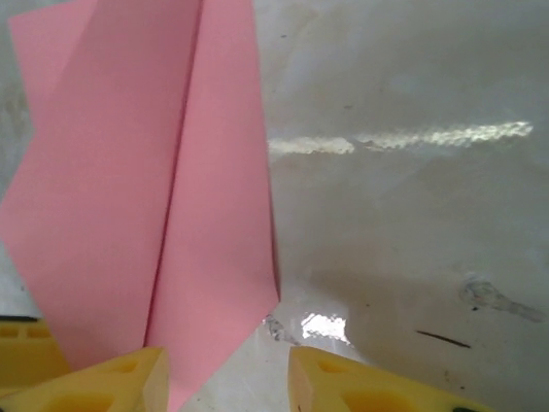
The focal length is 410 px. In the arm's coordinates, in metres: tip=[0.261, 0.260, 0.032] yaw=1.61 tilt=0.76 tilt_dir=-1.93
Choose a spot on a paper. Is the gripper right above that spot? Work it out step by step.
Paper: at (209, 293)
Going straight down, the gripper lands at: (283, 330)
Gap right in the picture ≈ -0.026 m
Gap up in the picture ≈ 0.004 m
Picture right, in the arm's axes = (cos(yaw), sin(yaw)) = (cos(1.61), sin(1.61)) = (-0.039, 0.999)
Picture up, in the arm's axes = (-sin(yaw), cos(yaw)) = (-0.999, -0.039)
Move = gap right × picture right + gap up × picture up = -0.026 × (-0.039, 0.999) + 0.004 × (-0.999, -0.039) = (-0.003, -0.026) m
Goal = tip + move = (0.261, 0.260) + (-0.003, -0.026) = (0.258, 0.234) m
Distance to move = √((-0.003)² + (-0.026)²) = 0.026 m
Lined up (within 0.02 m)? 0.026 ≥ 0.02, so no
